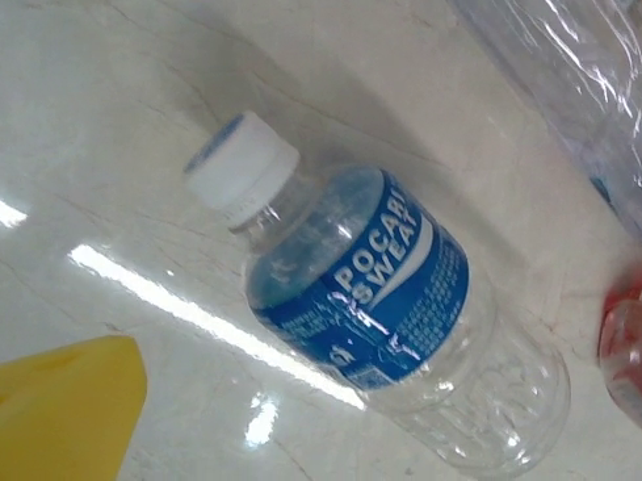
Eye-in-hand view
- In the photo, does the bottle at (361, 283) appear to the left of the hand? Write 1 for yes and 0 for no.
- 1
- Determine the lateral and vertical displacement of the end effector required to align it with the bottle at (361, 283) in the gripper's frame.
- Left: 0.4 inches and down: 0.8 inches.
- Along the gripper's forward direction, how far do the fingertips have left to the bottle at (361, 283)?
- 1.9 inches.
